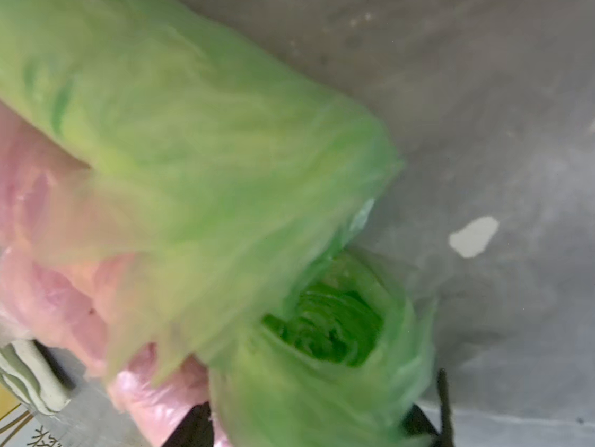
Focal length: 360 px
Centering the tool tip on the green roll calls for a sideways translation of 6 millimetres to the right.
